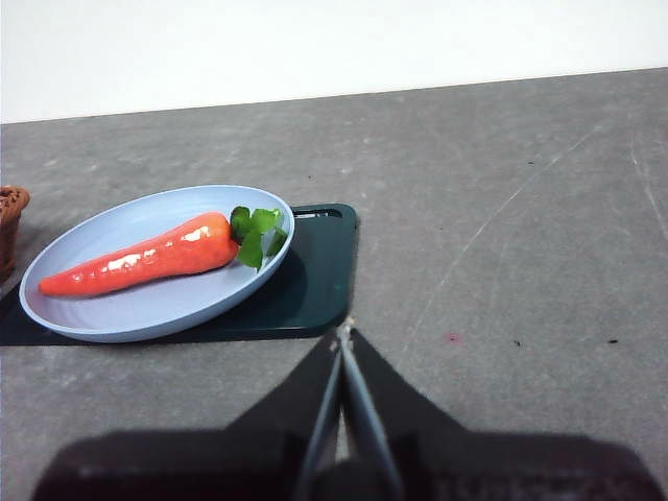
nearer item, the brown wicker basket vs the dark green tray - the dark green tray
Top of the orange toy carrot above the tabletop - 5 cm
